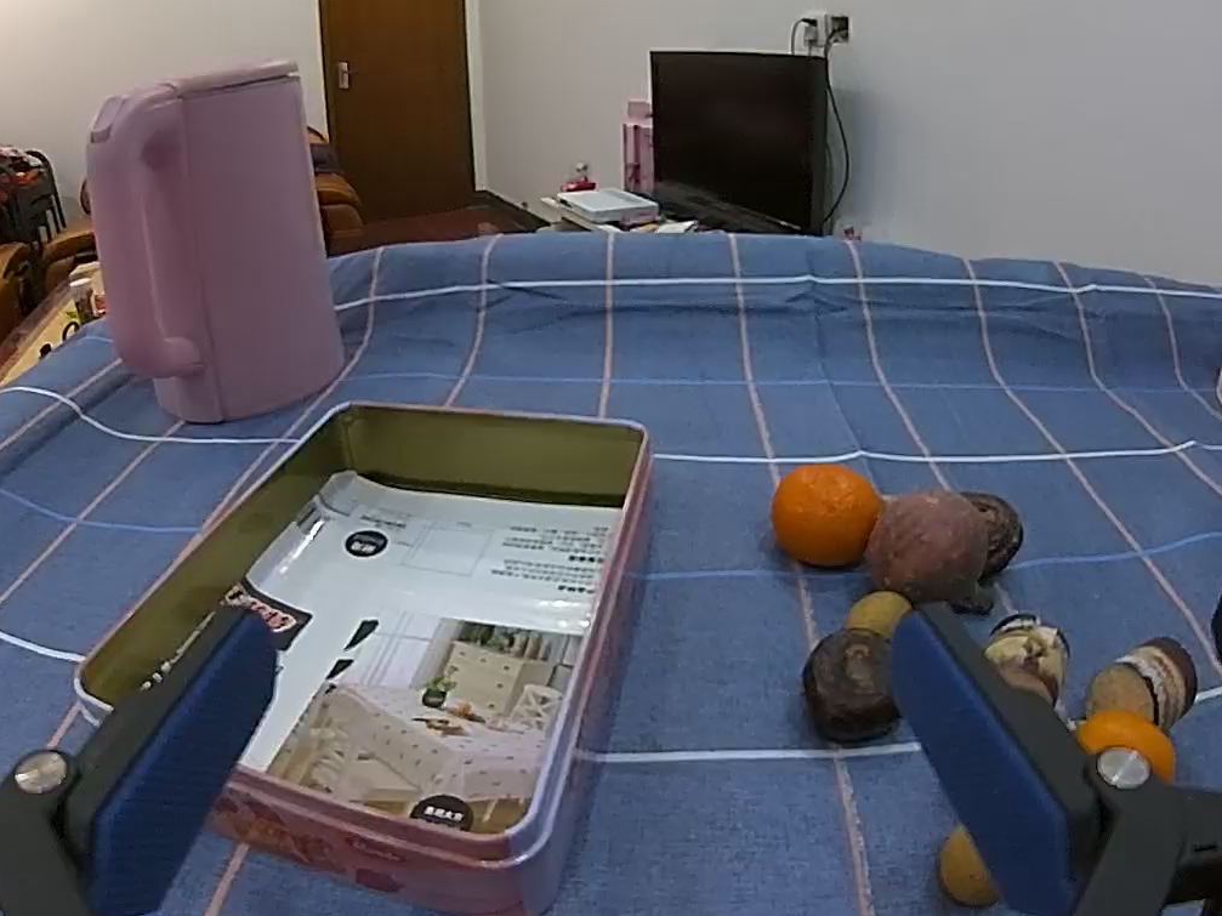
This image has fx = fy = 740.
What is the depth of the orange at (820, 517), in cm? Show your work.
Actual size ≈ 4.2 cm
Edges: (803, 560), (842, 467)
Size in pixels = √((842 - 803)² + (560 - 467)²) = 101 px
Depth = focal length × actual size / size in pixels = 740 × 4.2 / 101 = 30.8 cm
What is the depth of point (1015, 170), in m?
1.252
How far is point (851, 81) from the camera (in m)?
1.623
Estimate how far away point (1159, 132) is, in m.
0.918
